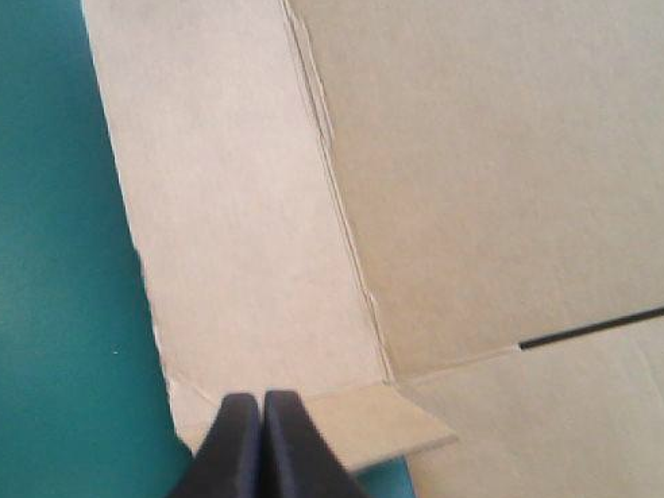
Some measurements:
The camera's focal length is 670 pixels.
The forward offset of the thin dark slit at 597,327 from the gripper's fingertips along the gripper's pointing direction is 171 mm.
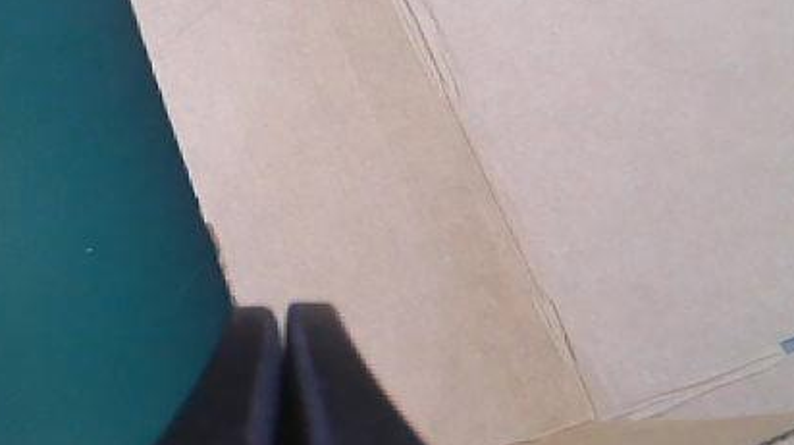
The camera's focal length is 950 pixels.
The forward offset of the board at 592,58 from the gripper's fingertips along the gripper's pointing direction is 213 mm.
